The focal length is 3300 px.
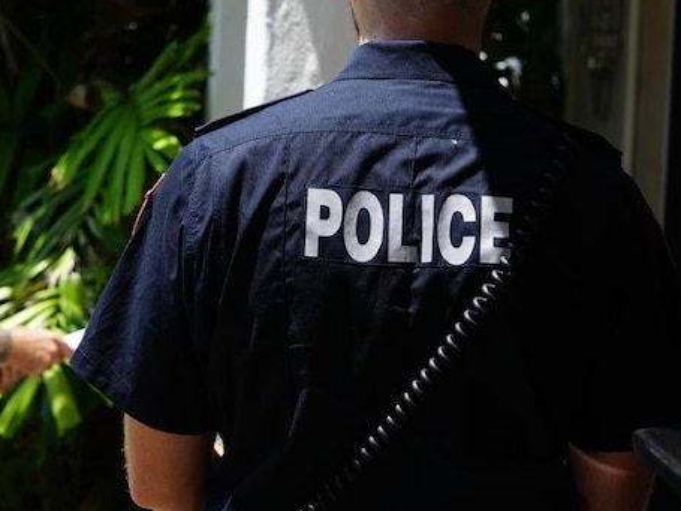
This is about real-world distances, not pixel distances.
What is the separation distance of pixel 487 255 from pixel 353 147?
241 mm

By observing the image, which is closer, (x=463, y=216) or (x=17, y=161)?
(x=463, y=216)

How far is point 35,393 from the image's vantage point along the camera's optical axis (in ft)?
32.9

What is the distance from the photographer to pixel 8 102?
1157 cm

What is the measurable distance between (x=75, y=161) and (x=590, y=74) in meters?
2.51

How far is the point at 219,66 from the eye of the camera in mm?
9806

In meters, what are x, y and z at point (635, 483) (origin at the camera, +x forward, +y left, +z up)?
(4.66, -0.41, -0.32)

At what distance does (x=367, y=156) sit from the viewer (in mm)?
4424

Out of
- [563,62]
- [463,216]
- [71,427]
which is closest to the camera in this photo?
[463,216]

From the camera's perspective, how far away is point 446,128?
445 cm

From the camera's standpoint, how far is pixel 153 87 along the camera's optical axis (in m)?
10.3

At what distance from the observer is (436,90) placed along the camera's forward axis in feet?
14.8

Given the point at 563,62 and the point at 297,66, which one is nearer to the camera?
the point at 297,66

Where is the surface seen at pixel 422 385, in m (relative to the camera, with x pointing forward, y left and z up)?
(4.33, -0.11, -0.17)

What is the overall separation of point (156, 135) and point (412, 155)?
18.1 feet

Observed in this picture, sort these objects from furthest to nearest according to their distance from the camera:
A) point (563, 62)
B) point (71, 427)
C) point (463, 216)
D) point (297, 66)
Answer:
1. point (563, 62)
2. point (71, 427)
3. point (297, 66)
4. point (463, 216)

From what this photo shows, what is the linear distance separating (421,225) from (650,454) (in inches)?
28.5

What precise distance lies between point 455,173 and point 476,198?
0.15 feet

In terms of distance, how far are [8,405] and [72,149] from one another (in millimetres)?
1060

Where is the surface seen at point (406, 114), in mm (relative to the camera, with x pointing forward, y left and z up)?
(4472, -89, 190)

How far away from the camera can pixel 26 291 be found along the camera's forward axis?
10322mm

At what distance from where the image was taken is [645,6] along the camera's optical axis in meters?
11.1

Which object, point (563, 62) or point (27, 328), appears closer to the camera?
point (27, 328)
